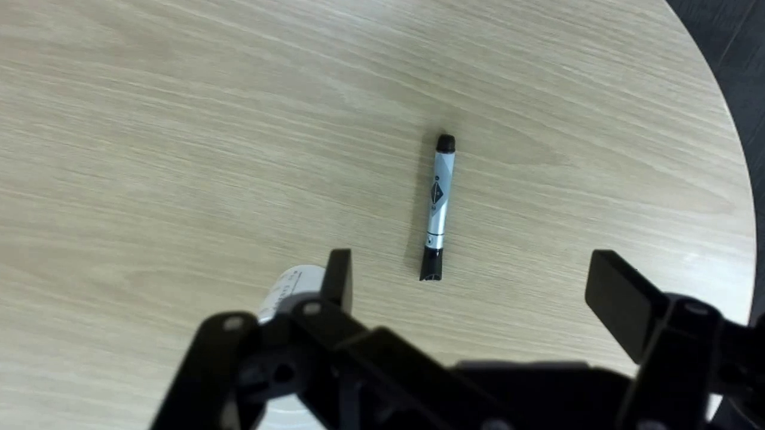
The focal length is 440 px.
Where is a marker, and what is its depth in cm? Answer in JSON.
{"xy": [444, 147], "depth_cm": 35.3}
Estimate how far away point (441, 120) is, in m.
0.356
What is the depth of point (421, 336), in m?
0.436
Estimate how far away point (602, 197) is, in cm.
38.4
